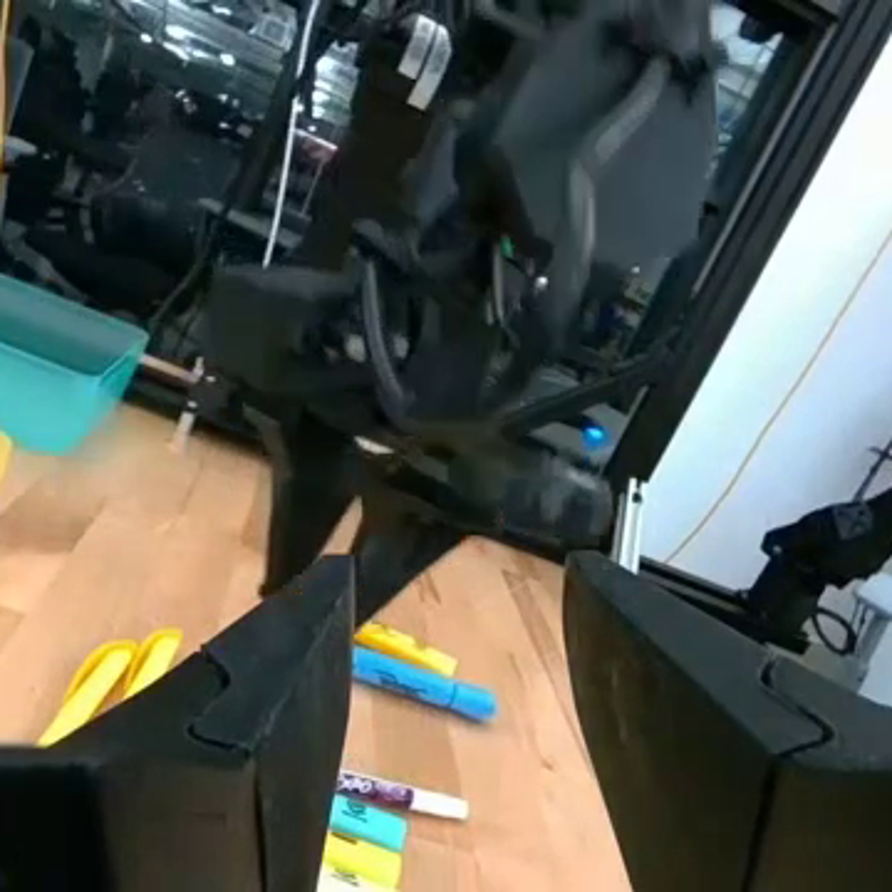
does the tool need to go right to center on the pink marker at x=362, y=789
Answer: No
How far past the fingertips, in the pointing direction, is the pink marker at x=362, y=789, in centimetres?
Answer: 19.5
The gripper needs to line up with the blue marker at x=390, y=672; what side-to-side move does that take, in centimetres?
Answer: left 1.0
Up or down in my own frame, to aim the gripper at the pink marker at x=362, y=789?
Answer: down
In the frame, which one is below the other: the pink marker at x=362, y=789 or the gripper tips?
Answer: The pink marker at x=362, y=789
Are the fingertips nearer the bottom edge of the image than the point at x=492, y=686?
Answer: No
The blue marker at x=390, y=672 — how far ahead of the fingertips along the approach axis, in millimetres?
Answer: 300
